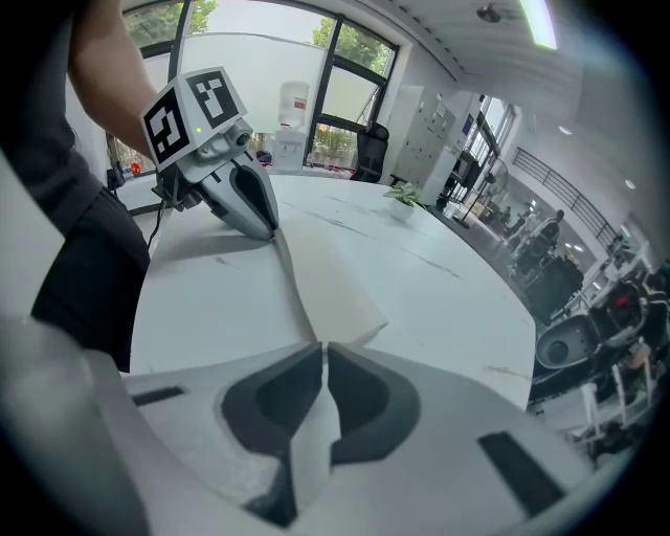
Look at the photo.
Going straight from the case located at (329, 277) to point (438, 200) covers 371 centimeters.
The case located at (329, 277) is at a depth of 17 centimeters.
Looking at point (467, 219) and point (423, 150), the camera sits closer to point (423, 150).
From the lens, point (438, 200) is about 273 centimeters away.
The direct distance between point (263, 201) and point (245, 176) works out to 4 centimeters.
Along the camera's viewing axis, point (245, 176) is 17 centimeters out.
